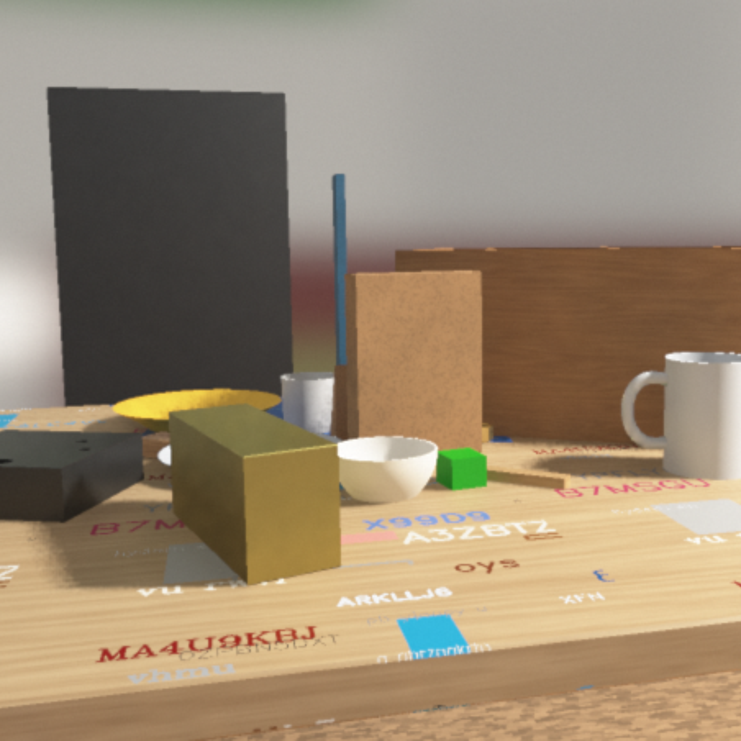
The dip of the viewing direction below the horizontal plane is 8°.
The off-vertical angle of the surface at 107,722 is 0°.
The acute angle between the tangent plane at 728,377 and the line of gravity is 0°.
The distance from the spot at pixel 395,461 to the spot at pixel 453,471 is 6.3 cm.
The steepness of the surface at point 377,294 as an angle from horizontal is 90°.
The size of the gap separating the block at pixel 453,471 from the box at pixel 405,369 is 7.3 cm.
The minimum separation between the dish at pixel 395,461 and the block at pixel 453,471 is 1.0 cm.
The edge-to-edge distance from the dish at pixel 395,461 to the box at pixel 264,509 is 5.4 cm.
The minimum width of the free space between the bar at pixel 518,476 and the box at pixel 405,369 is 7.4 cm.
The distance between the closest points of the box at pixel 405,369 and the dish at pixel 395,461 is 4.7 cm.
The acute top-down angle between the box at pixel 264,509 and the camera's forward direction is 26°.
